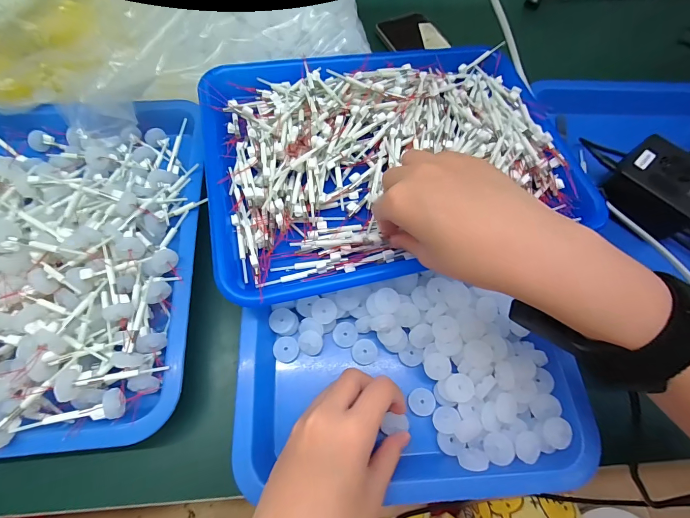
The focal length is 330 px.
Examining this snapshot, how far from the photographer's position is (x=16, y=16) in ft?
1.030

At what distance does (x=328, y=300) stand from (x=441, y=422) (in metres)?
0.130

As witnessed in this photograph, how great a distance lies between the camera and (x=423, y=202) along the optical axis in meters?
0.190

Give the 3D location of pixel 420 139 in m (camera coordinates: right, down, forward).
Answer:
(0.068, -0.108, 0.299)

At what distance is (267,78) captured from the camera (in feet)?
1.094

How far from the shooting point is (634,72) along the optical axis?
0.485 m

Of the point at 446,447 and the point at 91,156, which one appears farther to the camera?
the point at 91,156

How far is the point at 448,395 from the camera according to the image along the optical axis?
26.0 centimetres

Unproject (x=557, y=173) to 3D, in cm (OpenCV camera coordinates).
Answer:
(19.7, -8.0, 30.8)

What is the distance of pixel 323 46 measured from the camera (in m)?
0.345

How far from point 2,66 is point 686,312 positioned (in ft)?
1.839

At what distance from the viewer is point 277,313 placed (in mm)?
285

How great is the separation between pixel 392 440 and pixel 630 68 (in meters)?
0.613

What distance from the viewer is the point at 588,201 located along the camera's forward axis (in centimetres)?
29.1

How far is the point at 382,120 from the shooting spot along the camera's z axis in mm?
302

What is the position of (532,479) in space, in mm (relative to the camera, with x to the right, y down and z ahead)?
(133, 156, 236)

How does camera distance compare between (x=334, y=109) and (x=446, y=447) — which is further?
(x=334, y=109)

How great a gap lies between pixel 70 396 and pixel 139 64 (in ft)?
0.903

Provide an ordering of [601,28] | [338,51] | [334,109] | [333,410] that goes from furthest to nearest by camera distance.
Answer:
[601,28], [338,51], [334,109], [333,410]

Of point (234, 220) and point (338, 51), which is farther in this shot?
point (338, 51)

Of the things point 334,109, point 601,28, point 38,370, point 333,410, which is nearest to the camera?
point 333,410

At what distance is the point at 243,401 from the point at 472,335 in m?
0.185

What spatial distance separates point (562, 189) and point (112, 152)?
445mm
